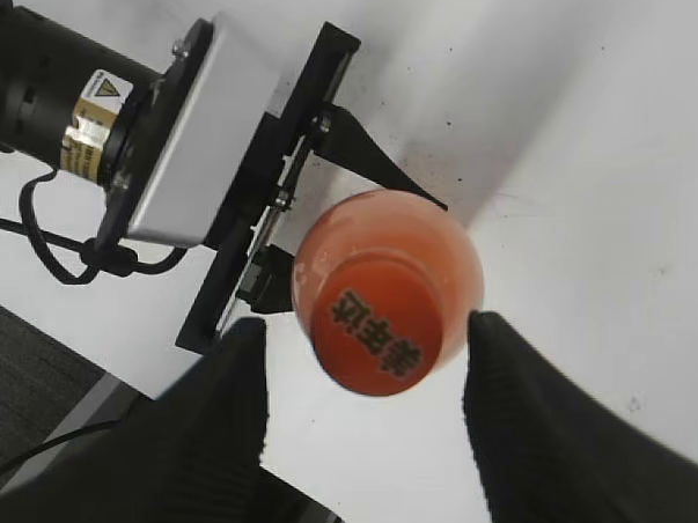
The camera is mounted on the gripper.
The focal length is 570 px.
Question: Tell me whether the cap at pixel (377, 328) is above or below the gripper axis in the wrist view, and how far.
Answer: Offset is 5 millimetres up.

